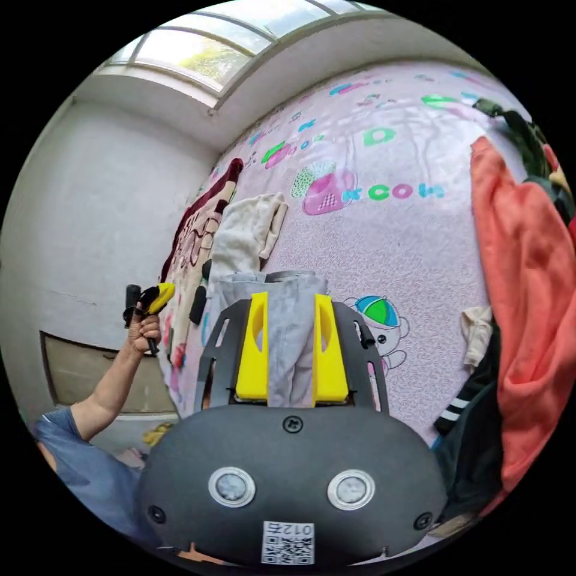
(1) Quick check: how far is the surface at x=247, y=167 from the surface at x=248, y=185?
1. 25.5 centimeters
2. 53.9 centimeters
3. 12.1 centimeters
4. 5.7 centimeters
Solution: 1. 25.5 centimeters
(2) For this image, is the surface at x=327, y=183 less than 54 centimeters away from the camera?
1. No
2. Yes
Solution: 2. Yes
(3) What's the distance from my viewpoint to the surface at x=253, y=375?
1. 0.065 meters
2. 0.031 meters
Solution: 1. 0.065 meters
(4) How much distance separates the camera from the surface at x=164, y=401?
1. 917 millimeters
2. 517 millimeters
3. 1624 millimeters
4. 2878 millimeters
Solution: 3. 1624 millimeters
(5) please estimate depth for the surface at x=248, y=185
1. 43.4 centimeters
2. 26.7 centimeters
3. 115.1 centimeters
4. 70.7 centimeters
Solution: 4. 70.7 centimeters
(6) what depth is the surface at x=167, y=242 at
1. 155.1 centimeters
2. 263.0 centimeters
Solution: 1. 155.1 centimeters
